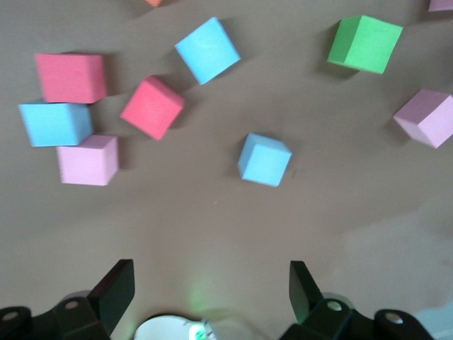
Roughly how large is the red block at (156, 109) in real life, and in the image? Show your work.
Actual size ≈ 6.1 cm
Edges: (134, 94), (172, 120)
Size in the image = sqrt((172 - 134)^2 + (120 - 94)^2) = 46 px
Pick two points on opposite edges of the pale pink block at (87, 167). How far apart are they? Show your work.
Actual size ≈ 7.0 cm
Edges: (86, 138), (89, 184)
Size in the image = sqrt((89 - 86)^2 + (184 - 138)^2) = 46 px
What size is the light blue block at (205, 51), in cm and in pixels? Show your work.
Actual size ≈ 6.2 cm
Edges: (187, 64), (228, 37)
Size in the image = sqrt((228 - 187)^2 + (64 - 37)^2) = 49 px
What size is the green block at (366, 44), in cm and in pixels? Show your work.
Actual size ≈ 8.2 cm
Edges: (335, 35), (391, 52)
Size in the image = sqrt((391 - 335)^2 + (52 - 35)^2) = 59 px
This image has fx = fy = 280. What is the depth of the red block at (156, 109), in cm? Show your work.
Distance from the camera = focal length * actual size / size in the image = 280 * 6.1 / 46 = 37.1 cm
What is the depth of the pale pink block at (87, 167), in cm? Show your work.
Distance from the camera = focal length * actual size / size in the image = 280 * 7.0 / 46 = 42.6 cm
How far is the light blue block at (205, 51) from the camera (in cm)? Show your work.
Distance from the camera = focal length * actual size / size in the image = 280 * 6.2 / 49 = 35.4 cm
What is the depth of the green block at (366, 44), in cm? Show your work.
Distance from the camera = focal length * actual size / size in the image = 280 * 8.2 / 59 = 38.9 cm
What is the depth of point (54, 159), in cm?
45.6
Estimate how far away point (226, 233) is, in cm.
55.3
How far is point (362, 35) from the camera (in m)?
0.359
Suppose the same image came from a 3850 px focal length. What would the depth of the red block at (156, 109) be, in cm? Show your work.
Distance from the camera = focal length * actual size / size in the image = 3850 * 6.1 / 46 = 510.5 cm
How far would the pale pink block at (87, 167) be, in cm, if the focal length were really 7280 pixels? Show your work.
Distance from the camera = focal length * actual size / size in the image = 7280 * 7.0 / 46 = 1107.8 cm
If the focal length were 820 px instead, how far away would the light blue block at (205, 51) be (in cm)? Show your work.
Distance from the camera = focal length * actual size / size in the image = 820 * 6.2 / 49 = 103.8 cm
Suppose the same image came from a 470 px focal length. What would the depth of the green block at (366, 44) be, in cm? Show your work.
Distance from the camera = focal length * actual size / size in the image = 470 * 8.2 / 59 = 65.3 cm
